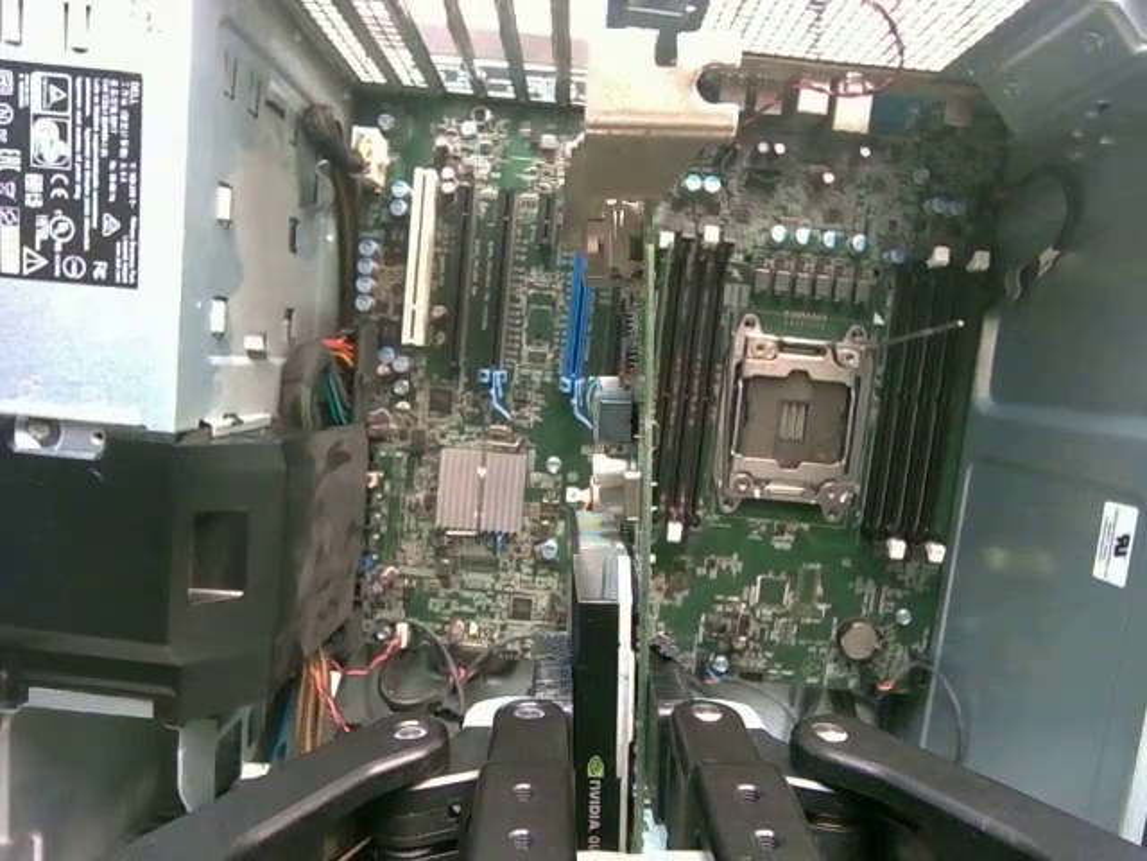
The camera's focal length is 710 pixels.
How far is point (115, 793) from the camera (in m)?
0.312
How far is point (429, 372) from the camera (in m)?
0.363
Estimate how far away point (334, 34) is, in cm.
28.7
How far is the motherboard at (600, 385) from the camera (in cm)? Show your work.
Physical span ≈ 31.0 cm
Opposite edges: (365, 383), (967, 389)
Span in pixels = √((967 − 365)² + (389 − 383)²) = 602 px
Depth = focal length × physical span / span in pixels = 710 × 31.0 / 602 = 36.6 cm
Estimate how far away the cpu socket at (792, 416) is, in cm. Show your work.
Physical span ≈ 8.5 cm
Opposite edges: (784, 502), (800, 337)
Span in pixels = √((800 − 784)² + (502 − 337)²) = 166 px
Depth = focal length × physical span / span in pixels = 710 × 8.5 / 166 = 36.4 cm
